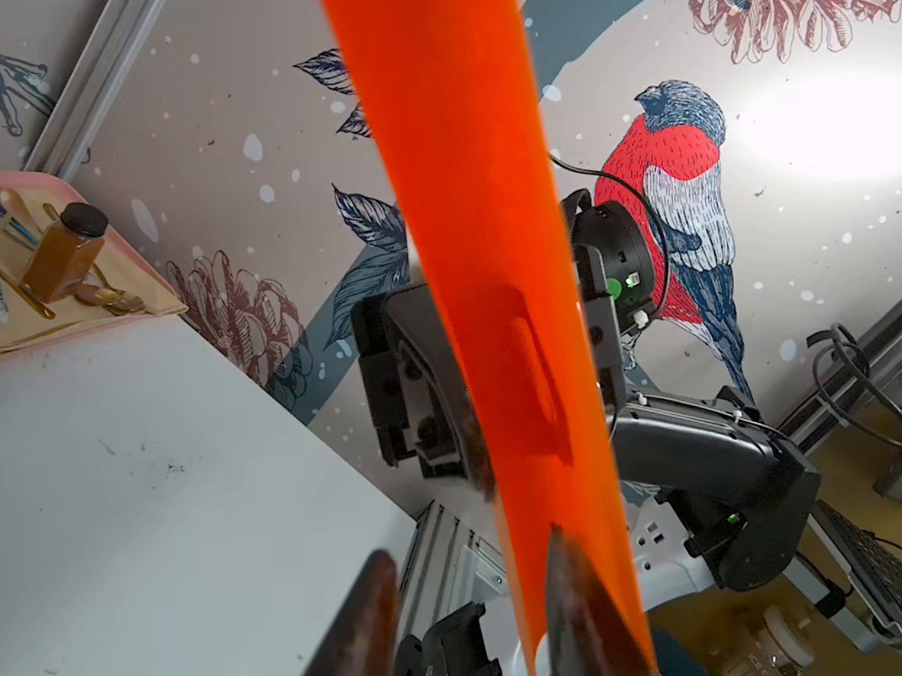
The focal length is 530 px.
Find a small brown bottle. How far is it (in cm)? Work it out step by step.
Position in the image: (70, 248)
Edge pixels: (39, 298), (93, 206)
Size in pixels = sqrt((93 - 39)^2 + (298 - 206)^2) = 107 px
Actual size ≈ 11.6 cm
Depth = focal length * actual size / size in pixels = 530 * 11.6 / 107 = 57.5 cm
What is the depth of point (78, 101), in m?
0.742
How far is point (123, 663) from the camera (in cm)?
40.8
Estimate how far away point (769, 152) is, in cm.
65.7
